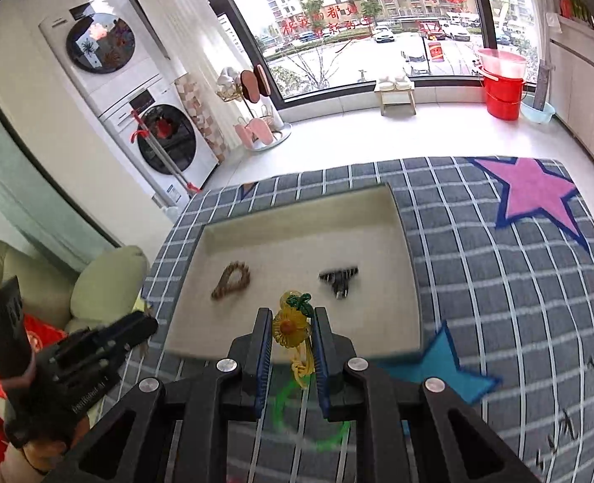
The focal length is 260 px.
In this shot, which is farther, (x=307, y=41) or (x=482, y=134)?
(x=307, y=41)

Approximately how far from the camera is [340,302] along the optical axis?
0.264 metres

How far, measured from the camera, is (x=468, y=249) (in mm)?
245

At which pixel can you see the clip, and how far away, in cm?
[339, 280], 26.6 cm

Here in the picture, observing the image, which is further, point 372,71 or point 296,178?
point 372,71

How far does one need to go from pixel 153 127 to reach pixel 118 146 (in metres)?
0.277

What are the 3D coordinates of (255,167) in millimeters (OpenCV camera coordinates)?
(-273, -499, 1657)

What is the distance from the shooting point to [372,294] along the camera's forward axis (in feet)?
0.843

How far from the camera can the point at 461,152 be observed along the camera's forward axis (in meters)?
1.101

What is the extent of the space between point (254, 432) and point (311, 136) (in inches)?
67.88

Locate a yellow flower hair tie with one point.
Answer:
(290, 327)

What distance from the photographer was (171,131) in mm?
1431

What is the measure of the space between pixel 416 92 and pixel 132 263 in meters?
1.927

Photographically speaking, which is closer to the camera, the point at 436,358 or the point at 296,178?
the point at 436,358

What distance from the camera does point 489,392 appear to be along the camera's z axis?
15.0cm

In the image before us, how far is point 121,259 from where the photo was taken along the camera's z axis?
2.023ft

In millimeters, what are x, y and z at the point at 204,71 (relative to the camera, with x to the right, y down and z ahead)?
(-660, -1245, 1480)

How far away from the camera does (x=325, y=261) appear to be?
304mm

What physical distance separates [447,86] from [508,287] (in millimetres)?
1832
